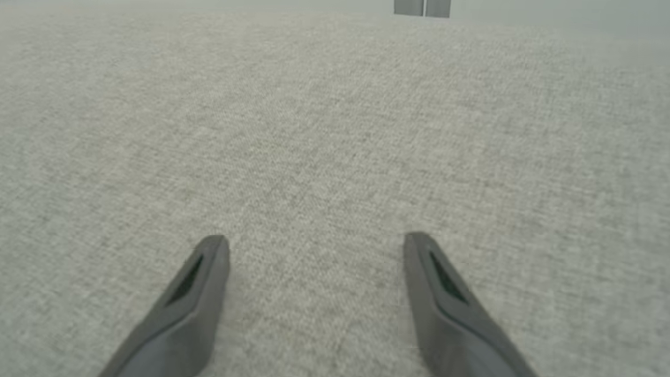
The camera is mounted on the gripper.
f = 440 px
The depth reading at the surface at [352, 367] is 8.6 centimetres.
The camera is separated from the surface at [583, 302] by 9.5 centimetres.
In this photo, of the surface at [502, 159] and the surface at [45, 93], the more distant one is the surface at [45, 93].
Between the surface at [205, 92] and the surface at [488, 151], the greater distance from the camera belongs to the surface at [205, 92].
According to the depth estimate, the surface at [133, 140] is 15.5 centimetres from the camera.
